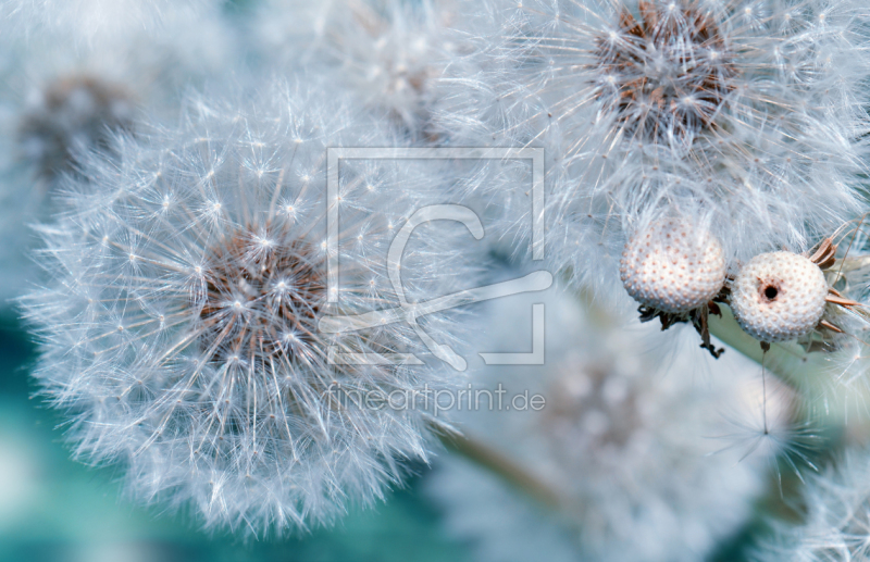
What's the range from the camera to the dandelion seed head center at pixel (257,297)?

8.9 centimetres.

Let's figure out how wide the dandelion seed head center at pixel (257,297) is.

1.4 centimetres.

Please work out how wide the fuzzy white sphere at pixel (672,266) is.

1.0 centimetres.

